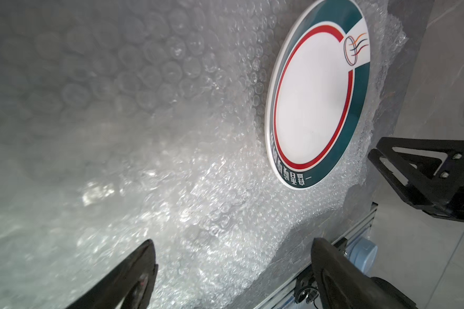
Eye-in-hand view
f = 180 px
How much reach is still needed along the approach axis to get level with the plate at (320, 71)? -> 6.6 in.
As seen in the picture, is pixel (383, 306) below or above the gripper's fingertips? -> Below.
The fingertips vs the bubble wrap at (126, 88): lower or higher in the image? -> Lower.
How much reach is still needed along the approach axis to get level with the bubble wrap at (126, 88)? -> 2.1 in.
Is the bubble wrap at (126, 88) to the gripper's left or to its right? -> Left.
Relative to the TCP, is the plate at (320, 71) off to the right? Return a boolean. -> True
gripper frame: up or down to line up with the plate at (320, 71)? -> Up.
